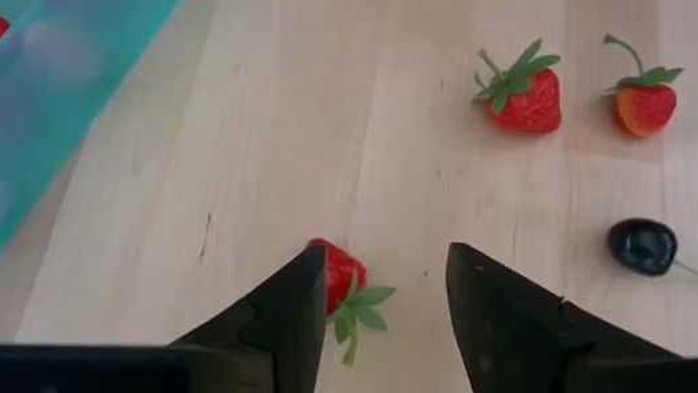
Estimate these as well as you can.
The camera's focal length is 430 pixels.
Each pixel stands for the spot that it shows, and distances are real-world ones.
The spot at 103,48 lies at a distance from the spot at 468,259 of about 196 mm.
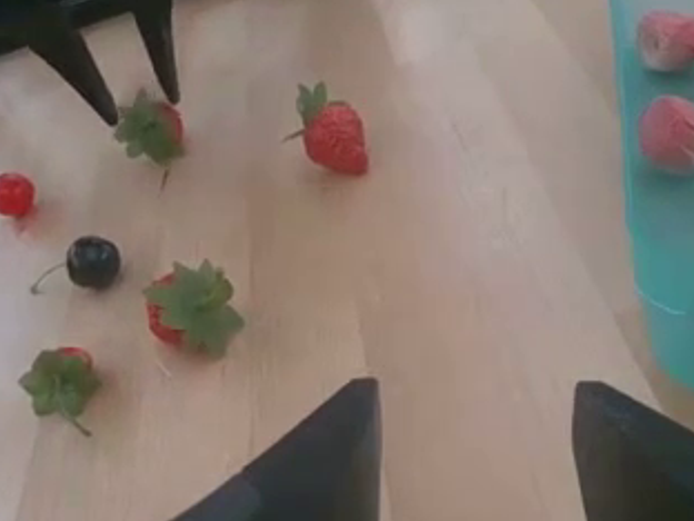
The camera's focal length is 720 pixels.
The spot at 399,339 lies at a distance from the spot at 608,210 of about 106 mm.
